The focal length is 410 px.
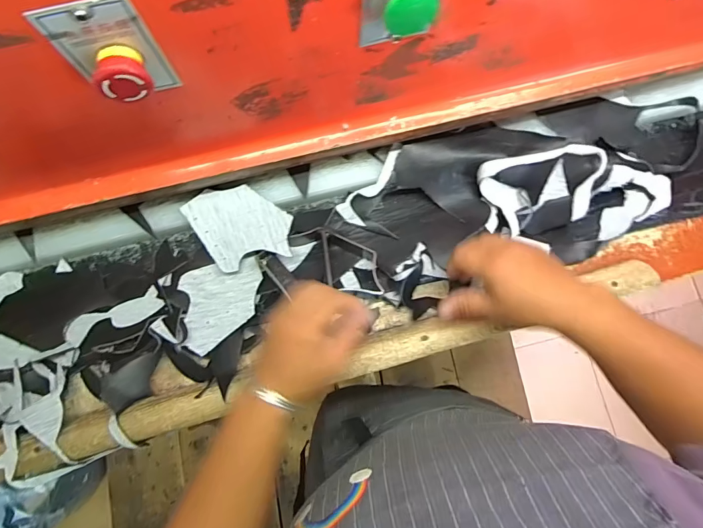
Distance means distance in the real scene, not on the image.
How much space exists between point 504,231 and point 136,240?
0.474 meters

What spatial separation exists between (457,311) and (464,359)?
1.057 metres

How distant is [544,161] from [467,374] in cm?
103.6

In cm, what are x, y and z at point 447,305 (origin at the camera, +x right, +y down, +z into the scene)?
(9.9, 4.3, 41.9)

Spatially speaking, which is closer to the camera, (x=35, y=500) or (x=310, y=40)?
(x=310, y=40)

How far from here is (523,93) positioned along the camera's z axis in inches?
19.15

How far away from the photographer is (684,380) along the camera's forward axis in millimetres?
334

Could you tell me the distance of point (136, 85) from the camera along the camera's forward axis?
292 millimetres

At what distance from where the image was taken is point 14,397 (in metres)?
0.440

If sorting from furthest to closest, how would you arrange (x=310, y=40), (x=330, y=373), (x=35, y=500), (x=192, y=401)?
(x=35, y=500)
(x=192, y=401)
(x=330, y=373)
(x=310, y=40)

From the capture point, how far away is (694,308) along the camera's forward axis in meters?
1.388

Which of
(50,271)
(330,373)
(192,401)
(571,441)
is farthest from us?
(50,271)

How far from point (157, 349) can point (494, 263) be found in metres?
0.384

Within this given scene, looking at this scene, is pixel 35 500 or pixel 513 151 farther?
pixel 35 500

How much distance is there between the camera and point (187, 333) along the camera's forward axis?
47.5cm

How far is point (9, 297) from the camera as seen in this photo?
1.627 feet

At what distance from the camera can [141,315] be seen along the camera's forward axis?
1.606 ft

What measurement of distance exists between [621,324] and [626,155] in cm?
32.3

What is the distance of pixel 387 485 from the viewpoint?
0.262 meters

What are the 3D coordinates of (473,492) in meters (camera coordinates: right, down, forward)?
(0.072, 0.134, 0.239)

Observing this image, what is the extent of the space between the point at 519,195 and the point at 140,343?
19.76 inches

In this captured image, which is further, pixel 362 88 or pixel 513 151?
pixel 513 151

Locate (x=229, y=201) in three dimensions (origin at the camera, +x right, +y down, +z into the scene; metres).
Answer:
(-0.150, -0.076, 0.497)
